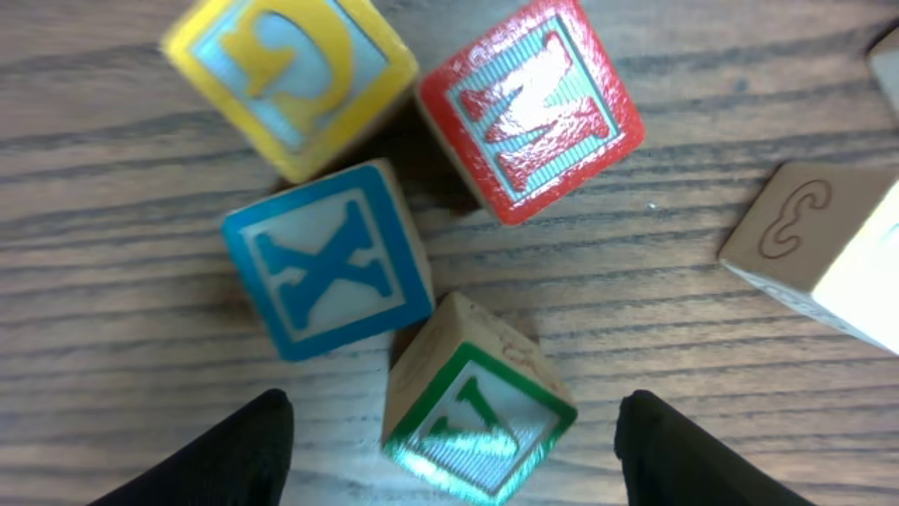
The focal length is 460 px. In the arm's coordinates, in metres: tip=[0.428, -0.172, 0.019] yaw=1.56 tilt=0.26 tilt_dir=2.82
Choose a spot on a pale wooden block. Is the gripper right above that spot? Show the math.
Pale wooden block: pixel (479, 412)
Spot straight below the gripper: (446, 415)
Error right in the picture ~ 0.006 m
Error up in the picture ~ 0.004 m
Picture right, in the arm's axes = (cos(yaw), sin(yaw)) = (cos(1.56), sin(1.56)) = (0.011, 1.000)
Picture up, in the arm's axes = (-sin(yaw), cos(yaw)) = (-1.000, 0.011)
Move = error right * picture right + error up * picture up = 0.006 * (0.011, 1.000) + 0.004 * (-1.000, 0.011) = (-0.004, 0.006) m
New position = tip + move = (0.428, -0.172) + (-0.004, 0.006) = (0.424, -0.166) m
Distance to move = sqrt((-0.004)**2 + 0.006**2) = 0.007 m
Lined up (within 0.02 m)? 0.007 < 0.02, so yes
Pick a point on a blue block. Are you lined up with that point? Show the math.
Blue block: pixel (323, 241)
Spot straight below the gripper: (446, 415)
Error right in the picture ~ -0.022 m
Error up in the picture ~ 0.039 m
Picture right, in the arm's axes = (cos(yaw), sin(yaw)) = (cos(1.56), sin(1.56)) = (0.011, 1.000)
Picture up, in the arm's axes = (-sin(yaw), cos(yaw)) = (-1.000, 0.011)
Move = error right * picture right + error up * picture up = -0.022 * (0.011, 1.000) + 0.039 * (-1.000, 0.011) = (-0.039, -0.022) m
New position = tip + move = (0.428, -0.172) + (-0.039, -0.022) = (0.389, -0.194) m
Distance to move = sqrt((-0.039)**2 + (-0.022)**2) = 0.045 m
Lined up (within 0.02 m)? 0.045 >= 0.02, so no
